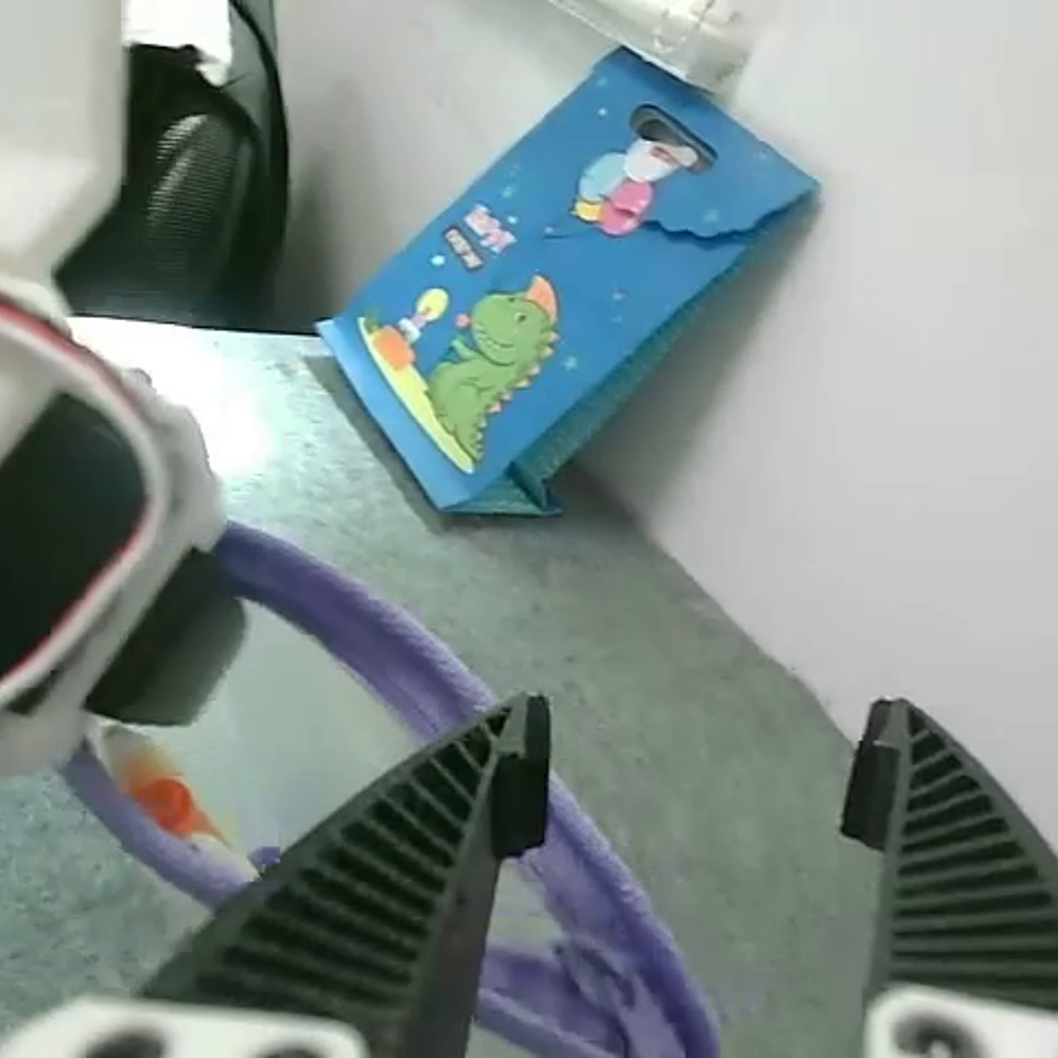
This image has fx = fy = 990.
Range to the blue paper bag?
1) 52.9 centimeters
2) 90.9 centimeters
1)
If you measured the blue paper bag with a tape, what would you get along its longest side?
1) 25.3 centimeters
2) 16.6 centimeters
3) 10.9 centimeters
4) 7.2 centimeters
1)
